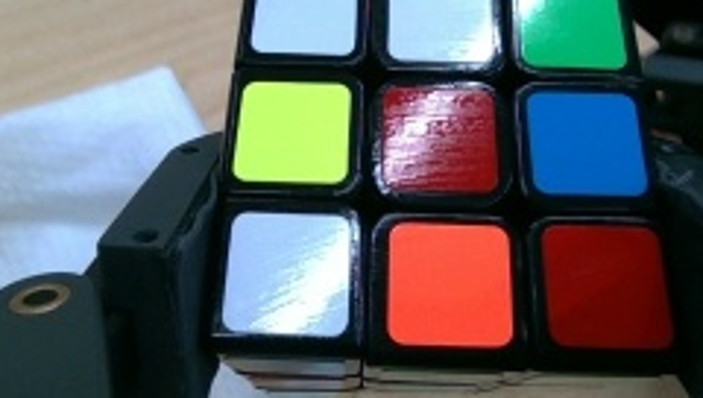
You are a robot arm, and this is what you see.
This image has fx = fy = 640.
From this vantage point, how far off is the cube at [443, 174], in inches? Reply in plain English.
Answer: I'd estimate 3.4 inches.
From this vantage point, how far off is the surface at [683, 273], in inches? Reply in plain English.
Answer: I'd estimate 3.1 inches.
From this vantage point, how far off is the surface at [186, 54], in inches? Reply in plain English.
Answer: I'd estimate 10.1 inches.
